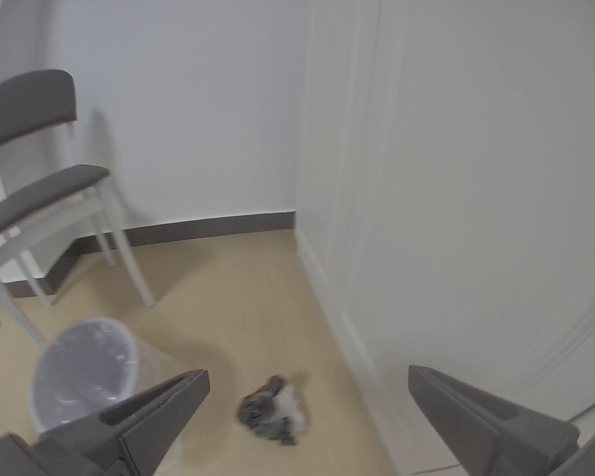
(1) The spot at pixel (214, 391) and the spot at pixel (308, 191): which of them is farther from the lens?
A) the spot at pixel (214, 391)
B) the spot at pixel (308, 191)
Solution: B) the spot at pixel (308, 191)
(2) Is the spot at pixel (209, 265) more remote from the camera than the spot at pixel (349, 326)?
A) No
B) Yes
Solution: B) Yes
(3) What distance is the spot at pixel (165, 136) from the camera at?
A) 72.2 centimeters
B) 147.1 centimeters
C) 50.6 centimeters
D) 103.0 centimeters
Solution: A) 72.2 centimeters
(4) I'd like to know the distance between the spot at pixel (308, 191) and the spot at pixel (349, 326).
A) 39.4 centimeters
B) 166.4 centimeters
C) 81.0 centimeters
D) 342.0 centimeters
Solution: A) 39.4 centimeters
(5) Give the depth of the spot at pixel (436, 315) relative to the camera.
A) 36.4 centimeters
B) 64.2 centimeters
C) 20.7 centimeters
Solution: C) 20.7 centimeters
